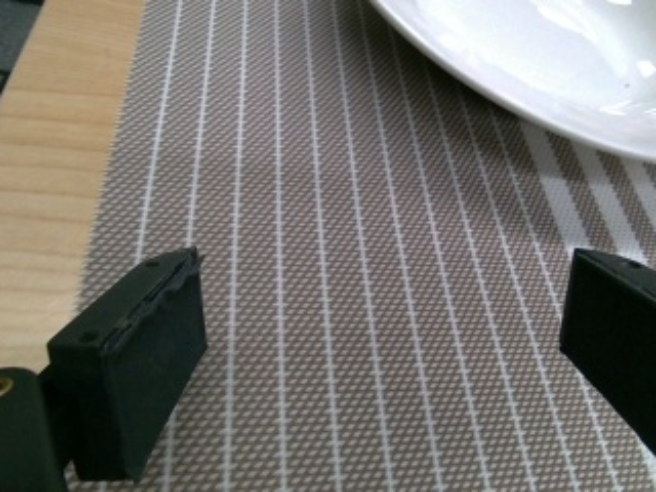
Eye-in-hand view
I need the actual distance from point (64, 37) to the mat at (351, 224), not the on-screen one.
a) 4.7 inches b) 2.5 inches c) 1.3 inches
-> a) 4.7 inches
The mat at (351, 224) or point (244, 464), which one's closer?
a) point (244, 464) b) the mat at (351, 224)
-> a) point (244, 464)
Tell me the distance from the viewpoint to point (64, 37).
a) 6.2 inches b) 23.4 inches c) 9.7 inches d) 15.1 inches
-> a) 6.2 inches
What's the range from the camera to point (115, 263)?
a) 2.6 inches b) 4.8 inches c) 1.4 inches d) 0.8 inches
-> b) 4.8 inches
